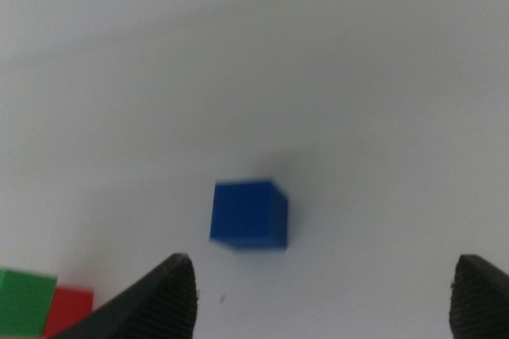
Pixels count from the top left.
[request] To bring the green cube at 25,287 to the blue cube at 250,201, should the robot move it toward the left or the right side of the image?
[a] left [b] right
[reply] b
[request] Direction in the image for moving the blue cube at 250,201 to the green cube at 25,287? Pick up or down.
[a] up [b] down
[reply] b
